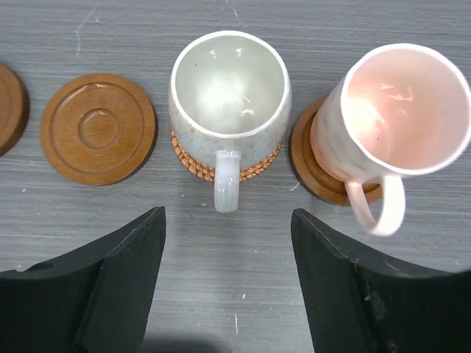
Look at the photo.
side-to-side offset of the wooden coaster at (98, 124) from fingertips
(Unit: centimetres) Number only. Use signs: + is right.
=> -12.6
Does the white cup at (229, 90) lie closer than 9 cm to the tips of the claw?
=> no
